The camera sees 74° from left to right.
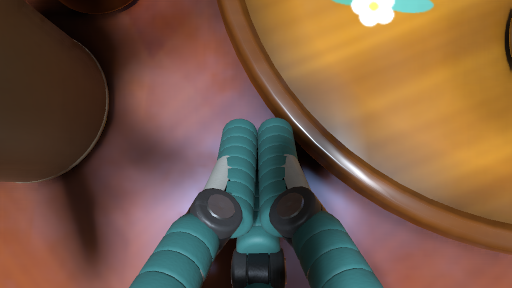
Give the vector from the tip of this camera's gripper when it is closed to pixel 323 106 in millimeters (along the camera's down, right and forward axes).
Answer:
(-19, 26, 7)

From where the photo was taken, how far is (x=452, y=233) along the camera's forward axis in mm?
125

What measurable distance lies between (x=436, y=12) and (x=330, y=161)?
0.08 meters

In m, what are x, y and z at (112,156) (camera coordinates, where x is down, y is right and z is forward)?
(0.006, -0.067, 0.159)

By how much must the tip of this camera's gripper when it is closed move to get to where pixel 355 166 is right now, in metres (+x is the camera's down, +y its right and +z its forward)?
(0.004, 0.037, -0.002)

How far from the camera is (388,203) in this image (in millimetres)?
127

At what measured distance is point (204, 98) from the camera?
0.527ft

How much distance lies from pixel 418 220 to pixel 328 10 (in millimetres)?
91

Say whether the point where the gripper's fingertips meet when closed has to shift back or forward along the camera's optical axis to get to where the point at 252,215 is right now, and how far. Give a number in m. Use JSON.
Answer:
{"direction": "back", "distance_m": 0.032}

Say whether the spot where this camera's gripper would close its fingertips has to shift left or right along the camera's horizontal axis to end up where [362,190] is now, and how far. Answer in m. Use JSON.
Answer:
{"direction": "right", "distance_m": 0.040}

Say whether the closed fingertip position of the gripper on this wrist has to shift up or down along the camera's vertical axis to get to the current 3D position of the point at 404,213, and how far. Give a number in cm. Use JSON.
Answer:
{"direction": "down", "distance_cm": 2.2}

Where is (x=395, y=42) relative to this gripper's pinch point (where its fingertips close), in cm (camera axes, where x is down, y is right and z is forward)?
(-4.6, 5.6, 0.9)

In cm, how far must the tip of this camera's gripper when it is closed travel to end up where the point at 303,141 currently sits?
1.9

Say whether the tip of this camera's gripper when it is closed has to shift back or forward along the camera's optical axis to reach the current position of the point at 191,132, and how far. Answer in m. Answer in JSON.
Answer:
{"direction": "forward", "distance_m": 0.029}

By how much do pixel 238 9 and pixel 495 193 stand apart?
12.3cm

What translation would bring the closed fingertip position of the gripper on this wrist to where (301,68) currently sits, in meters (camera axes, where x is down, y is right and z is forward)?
(-0.035, 0.018, 0.009)

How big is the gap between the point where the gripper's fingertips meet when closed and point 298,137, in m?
0.02

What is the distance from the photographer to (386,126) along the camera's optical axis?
13.5cm

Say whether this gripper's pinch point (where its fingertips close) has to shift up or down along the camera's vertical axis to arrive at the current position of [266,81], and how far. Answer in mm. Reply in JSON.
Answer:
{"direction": "up", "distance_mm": 29}

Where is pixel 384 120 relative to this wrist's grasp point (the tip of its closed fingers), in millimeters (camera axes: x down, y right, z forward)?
(-13, 50, 5)
